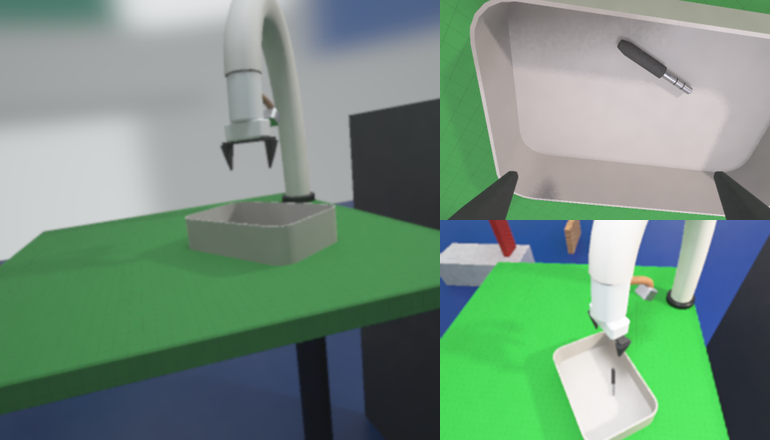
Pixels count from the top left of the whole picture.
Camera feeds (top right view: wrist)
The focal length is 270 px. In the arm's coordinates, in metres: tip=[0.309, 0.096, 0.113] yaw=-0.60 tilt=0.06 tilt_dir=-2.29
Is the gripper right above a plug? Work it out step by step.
Plug: at (651, 65)
Spot straight below the gripper: (617, 58)
Offset right in the image ~ 0.026 m
Offset up in the image ~ -0.001 m
Image right, in the arm's axes = (cos(yaw), sin(yaw)) = (cos(-0.60), sin(-0.60)) = (0.825, -0.565)
Image up, in the arm's axes = (-sin(yaw), cos(yaw)) = (0.565, 0.825)
Move = offset right * image right + offset up * image up = 0.026 * (0.825, -0.565) + (-0.001) * (0.565, 0.825) = (0.021, -0.016) m
Goal = tip + move = (0.309, 0.096) + (0.021, -0.016) = (0.330, 0.080) m
Distance to move = sqrt(0.021**2 + (-0.016)**2) = 0.026 m
Lined up (within 0.02 m)? 0.026 >= 0.02, so no
